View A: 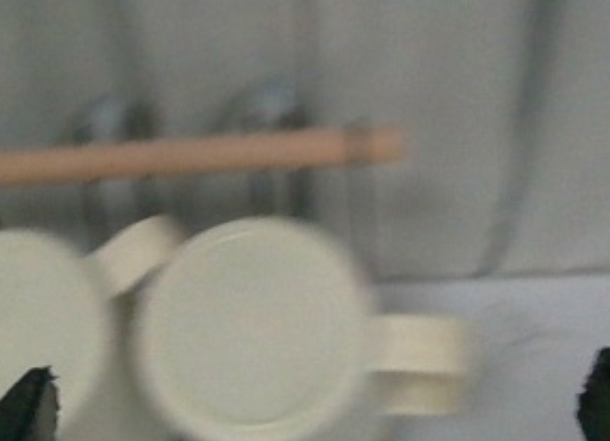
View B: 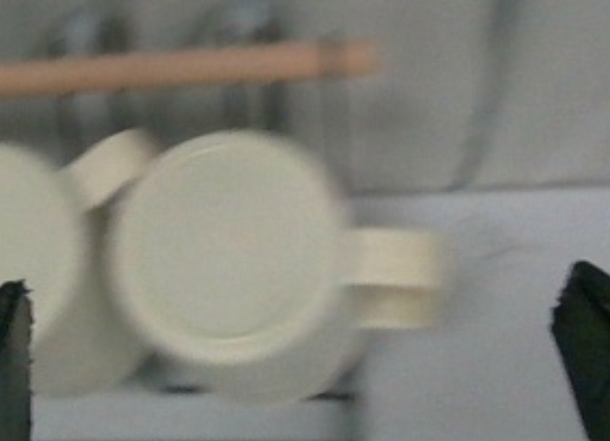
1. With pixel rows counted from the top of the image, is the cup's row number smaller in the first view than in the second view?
no
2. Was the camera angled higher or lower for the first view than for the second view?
higher
